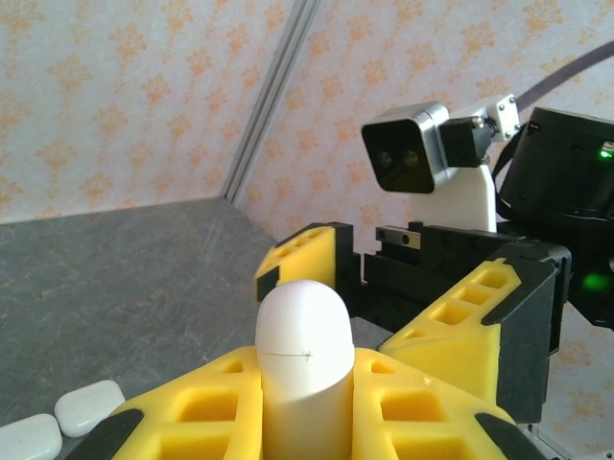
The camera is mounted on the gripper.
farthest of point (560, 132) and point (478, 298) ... point (560, 132)
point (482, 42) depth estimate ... 25.1 inches
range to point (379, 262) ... 9.3 inches
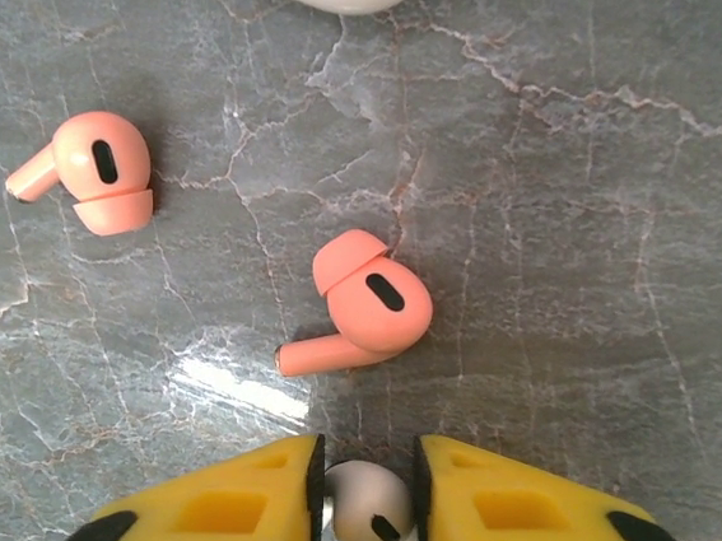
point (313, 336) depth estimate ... 3.7 inches
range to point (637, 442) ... 3.2 inches
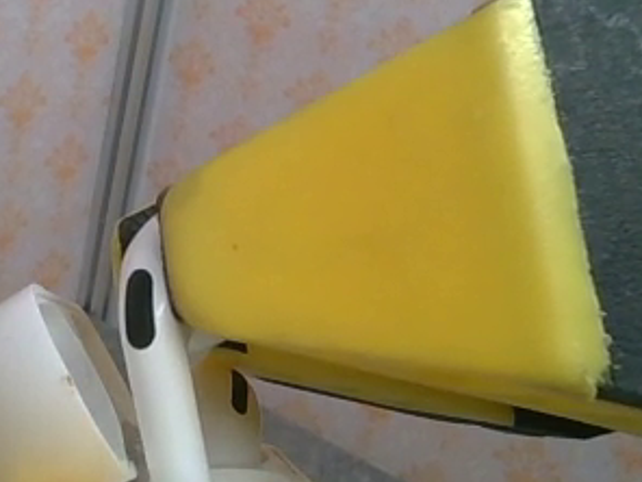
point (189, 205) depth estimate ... 3.2 inches
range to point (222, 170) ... 3.2 inches
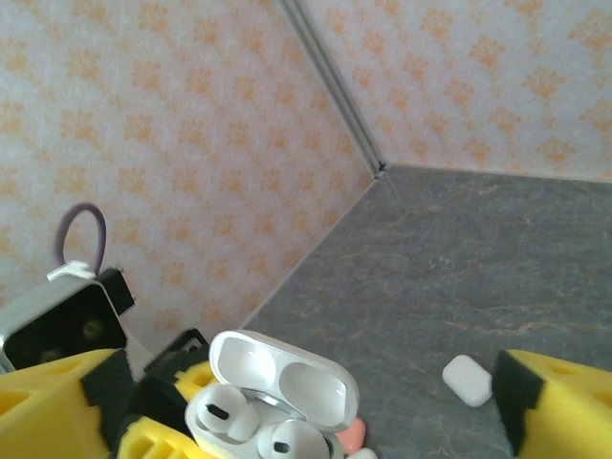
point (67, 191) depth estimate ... 24.4 inches
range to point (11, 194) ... 22.8 inches
